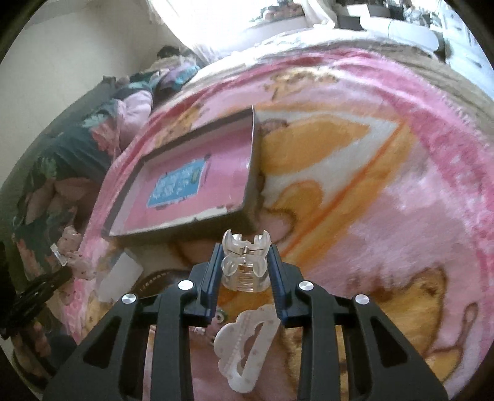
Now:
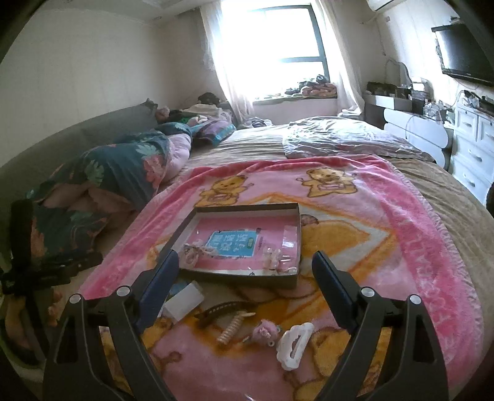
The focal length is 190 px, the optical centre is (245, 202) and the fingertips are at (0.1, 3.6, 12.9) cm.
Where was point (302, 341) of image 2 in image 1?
[257, 342]
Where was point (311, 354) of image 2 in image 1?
[285, 358]
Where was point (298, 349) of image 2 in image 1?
[250, 358]
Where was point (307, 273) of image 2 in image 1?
[275, 203]
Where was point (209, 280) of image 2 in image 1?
[147, 243]
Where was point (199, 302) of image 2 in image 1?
[139, 274]
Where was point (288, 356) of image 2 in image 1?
[233, 369]
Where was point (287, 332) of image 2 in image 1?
[230, 325]
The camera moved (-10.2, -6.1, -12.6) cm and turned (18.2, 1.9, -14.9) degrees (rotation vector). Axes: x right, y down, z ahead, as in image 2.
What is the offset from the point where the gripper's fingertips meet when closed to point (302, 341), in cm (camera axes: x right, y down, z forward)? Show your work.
In image 1: (257, 342)
Lens distortion: too large to triangulate
Depth by eye ≈ 19.8 cm
Right of the camera ≈ 7.8 cm
Down from the camera ≈ 18.8 cm
Offset = (right, down, depth) − fingertips = (7.8, 18.8, 19.8) − (0.1, 3.6, 12.9) = (7.7, 15.2, 6.9) cm
Would the fingertips close on that exact spot? no
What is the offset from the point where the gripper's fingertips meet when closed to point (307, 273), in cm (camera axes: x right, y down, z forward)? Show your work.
In image 1: (275, 203)
Lens distortion: too large to triangulate
Depth by eye ≈ 32.7 cm
Right of the camera ≈ 11.9 cm
Down from the camera ≈ 13.4 cm
Offset = (right, down, depth) − fingertips = (11.9, 13.4, 32.7) − (0.1, 3.6, 12.9) = (11.8, 9.8, 19.8) cm
Would the fingertips close on that exact spot? no
